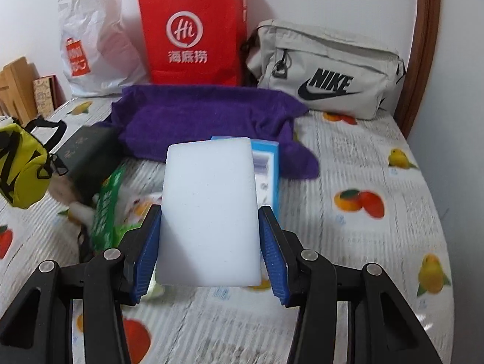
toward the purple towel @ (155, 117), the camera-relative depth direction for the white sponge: farther
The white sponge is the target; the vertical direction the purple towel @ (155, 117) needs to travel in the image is down.
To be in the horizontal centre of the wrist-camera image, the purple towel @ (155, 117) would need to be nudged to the right.
